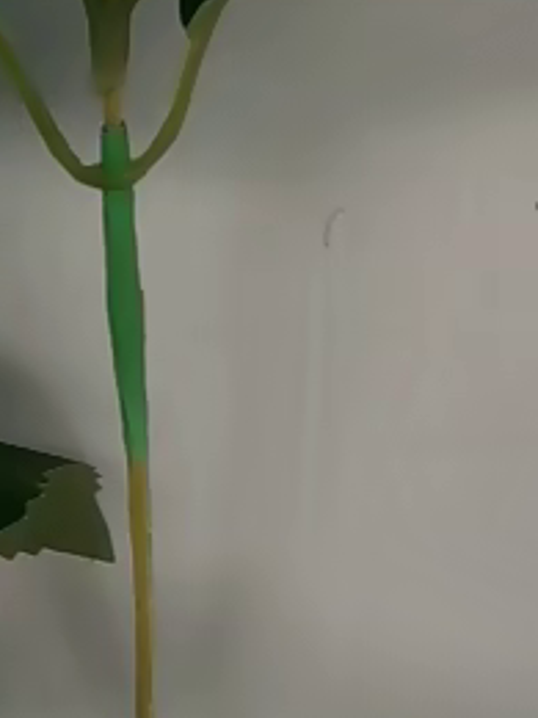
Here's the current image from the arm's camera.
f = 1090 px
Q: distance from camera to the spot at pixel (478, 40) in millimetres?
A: 160
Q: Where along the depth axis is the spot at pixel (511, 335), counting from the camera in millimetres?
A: 176
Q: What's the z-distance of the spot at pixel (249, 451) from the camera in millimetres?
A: 183
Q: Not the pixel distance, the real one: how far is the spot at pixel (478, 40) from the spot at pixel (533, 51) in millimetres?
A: 8
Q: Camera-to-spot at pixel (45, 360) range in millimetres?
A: 176
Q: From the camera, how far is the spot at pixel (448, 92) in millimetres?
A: 162
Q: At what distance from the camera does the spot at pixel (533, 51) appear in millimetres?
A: 161
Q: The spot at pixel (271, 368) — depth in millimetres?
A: 177
